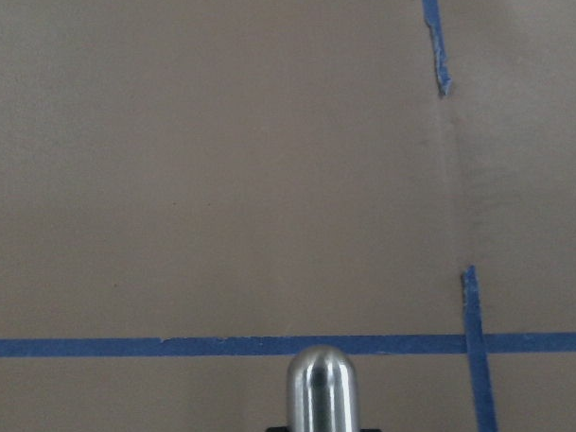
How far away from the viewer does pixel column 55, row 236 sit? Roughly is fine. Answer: The camera is 26cm from pixel column 55, row 236.
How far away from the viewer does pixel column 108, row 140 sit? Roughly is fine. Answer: The camera is 28cm from pixel column 108, row 140.
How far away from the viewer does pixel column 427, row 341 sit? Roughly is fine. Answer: The camera is 23cm from pixel column 427, row 341.
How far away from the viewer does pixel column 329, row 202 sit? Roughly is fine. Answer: The camera is 26cm from pixel column 329, row 202.
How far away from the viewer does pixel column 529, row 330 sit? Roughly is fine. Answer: The camera is 23cm from pixel column 529, row 330.
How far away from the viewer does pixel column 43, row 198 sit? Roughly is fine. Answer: The camera is 27cm from pixel column 43, row 198.
